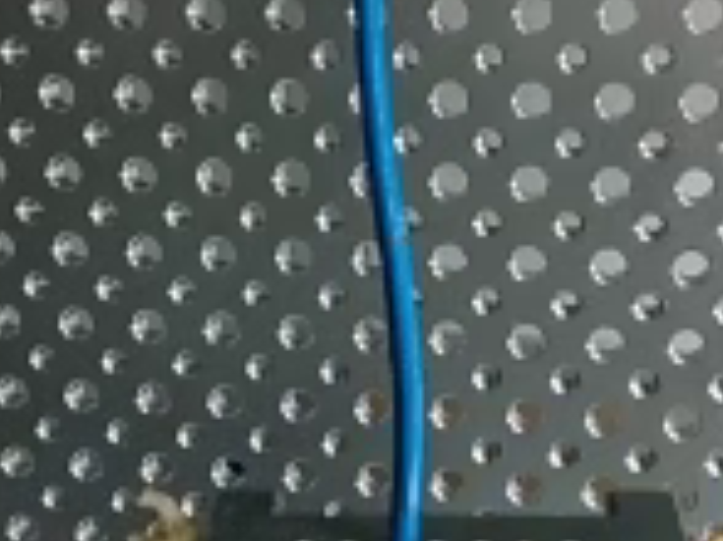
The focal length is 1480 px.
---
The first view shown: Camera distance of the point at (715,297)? About 36.2 centimetres.
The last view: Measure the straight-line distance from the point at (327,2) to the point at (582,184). About 7.6 centimetres.
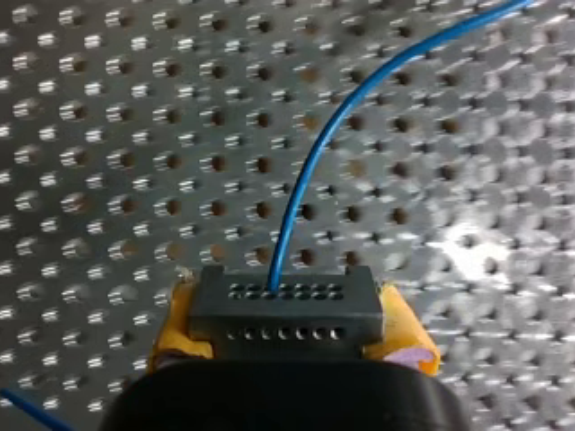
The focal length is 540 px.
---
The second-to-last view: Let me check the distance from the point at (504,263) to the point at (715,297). Just about 5.3 centimetres.
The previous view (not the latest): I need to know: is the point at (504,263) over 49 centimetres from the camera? no
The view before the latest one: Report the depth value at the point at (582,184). Estimated at 36.2 centimetres.
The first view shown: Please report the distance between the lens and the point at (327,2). The point at (327,2) sits about 36.4 centimetres away.
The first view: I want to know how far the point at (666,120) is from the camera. Looks like 35.5 centimetres.
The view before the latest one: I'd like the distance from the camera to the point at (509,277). The point at (509,277) sits about 37.1 centimetres away.
